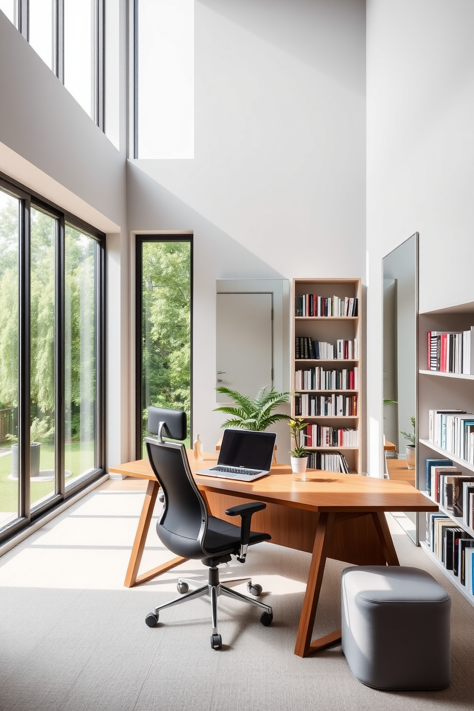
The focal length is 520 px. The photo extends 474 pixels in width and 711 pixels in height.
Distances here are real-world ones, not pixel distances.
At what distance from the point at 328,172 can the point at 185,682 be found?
554cm

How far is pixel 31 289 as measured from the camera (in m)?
4.40

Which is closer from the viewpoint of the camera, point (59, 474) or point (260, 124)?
point (59, 474)

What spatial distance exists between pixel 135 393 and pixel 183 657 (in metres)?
4.25

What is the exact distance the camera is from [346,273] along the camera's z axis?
626 centimetres

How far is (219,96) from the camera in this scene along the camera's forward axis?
628 cm

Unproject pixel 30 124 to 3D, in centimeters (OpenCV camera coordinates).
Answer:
(-151, -170, 379)

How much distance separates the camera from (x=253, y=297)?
244 inches

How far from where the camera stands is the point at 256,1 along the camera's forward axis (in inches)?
247

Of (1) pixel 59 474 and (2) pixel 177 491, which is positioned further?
(1) pixel 59 474

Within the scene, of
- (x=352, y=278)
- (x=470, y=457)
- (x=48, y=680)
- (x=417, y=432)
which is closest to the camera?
(x=48, y=680)

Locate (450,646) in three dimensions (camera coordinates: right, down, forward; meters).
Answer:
(1.07, 1.45, 2.58)

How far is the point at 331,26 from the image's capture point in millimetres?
6281

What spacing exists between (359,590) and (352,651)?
303 millimetres

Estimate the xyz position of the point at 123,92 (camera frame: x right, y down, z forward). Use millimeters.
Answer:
(-1390, -3215, 6324)

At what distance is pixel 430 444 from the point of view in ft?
11.6

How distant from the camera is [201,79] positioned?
20.6ft

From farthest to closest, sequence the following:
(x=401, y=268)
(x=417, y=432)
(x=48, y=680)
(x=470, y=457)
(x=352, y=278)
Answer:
(x=352, y=278) → (x=401, y=268) → (x=417, y=432) → (x=470, y=457) → (x=48, y=680)

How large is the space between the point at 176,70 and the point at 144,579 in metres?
5.92

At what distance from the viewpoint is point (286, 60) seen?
6281 mm

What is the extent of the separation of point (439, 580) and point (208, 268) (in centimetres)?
421

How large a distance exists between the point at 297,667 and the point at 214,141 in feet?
18.4

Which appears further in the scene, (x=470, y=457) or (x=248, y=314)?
(x=248, y=314)
